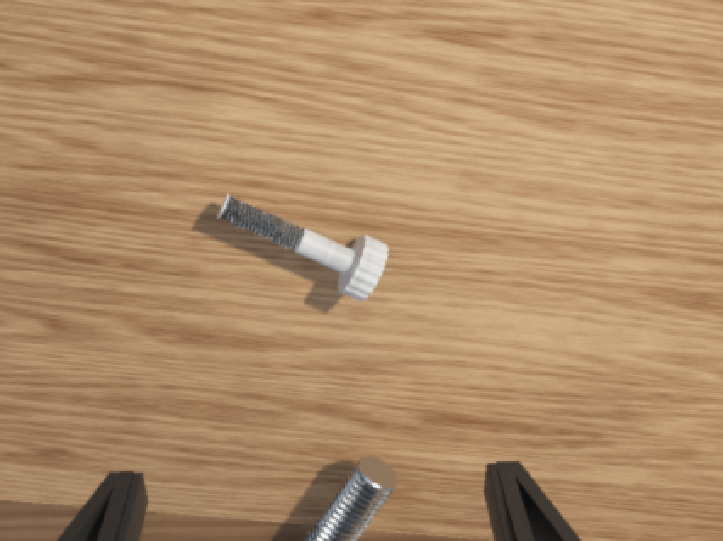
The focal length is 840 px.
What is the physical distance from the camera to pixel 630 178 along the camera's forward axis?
0.260m

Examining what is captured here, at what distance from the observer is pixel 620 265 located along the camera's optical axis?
0.898 feet

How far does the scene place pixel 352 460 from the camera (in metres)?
0.309

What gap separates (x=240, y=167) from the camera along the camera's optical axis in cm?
25.3

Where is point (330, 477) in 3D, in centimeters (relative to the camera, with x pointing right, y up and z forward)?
(-1.2, -7.8, 31.3)

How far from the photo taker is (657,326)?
28.6 centimetres

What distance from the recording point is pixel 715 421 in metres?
0.306

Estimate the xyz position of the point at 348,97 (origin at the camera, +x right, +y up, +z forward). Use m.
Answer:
(-0.004, 0.049, 0.244)

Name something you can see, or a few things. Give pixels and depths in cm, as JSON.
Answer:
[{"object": "bolt", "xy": [316, 246], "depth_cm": 25.2}]

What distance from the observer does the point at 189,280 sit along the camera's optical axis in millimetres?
271

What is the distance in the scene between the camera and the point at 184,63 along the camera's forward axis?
0.238m
